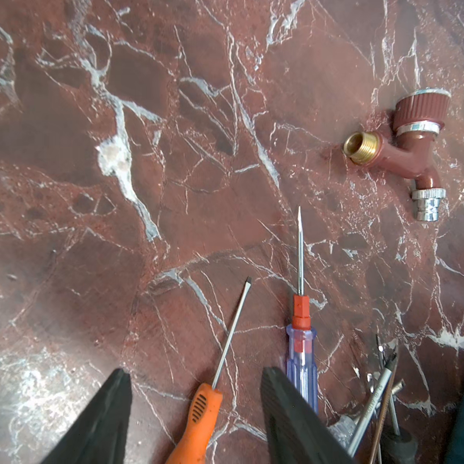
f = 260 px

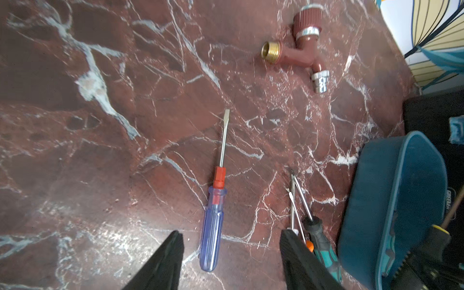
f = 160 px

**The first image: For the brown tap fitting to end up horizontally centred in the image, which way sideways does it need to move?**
Left.

